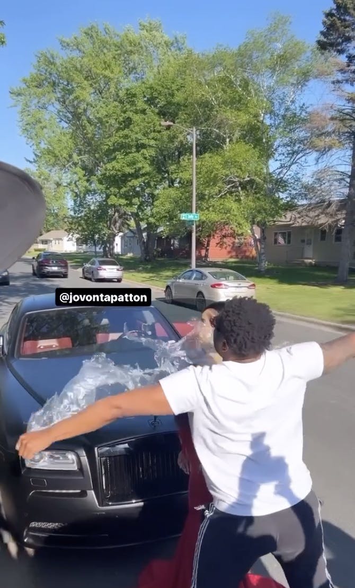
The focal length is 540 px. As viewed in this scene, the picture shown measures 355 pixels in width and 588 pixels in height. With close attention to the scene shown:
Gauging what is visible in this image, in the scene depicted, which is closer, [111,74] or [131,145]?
[131,145]

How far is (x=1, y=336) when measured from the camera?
5.05 meters

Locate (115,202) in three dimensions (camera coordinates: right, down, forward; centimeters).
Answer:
(-416, -613, 3644)

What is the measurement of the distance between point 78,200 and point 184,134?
13.6 meters

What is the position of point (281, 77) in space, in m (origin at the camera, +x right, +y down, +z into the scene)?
(5.72, -11.86, 29.69)

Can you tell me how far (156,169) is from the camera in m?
36.8

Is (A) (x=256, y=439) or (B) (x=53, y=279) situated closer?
(A) (x=256, y=439)

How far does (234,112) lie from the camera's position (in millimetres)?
28938

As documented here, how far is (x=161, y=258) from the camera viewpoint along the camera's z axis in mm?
54688

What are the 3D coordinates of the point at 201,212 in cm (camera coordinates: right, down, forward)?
(124, -428, 2847)

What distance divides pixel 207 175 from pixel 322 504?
995 inches

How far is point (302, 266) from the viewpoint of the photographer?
40156 millimetres

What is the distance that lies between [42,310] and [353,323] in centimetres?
1022

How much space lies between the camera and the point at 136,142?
35.8 m

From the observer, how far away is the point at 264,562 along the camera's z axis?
327cm

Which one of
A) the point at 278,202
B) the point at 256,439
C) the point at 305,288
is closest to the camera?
the point at 256,439

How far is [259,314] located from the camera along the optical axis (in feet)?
7.00

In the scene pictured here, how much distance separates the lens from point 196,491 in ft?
7.45

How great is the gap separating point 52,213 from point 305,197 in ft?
73.3

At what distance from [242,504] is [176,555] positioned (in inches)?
20.5

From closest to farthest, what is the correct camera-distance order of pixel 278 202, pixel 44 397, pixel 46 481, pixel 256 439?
pixel 256 439
pixel 46 481
pixel 44 397
pixel 278 202

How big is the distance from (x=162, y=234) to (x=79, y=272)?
22.7 ft

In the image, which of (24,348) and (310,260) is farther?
(310,260)
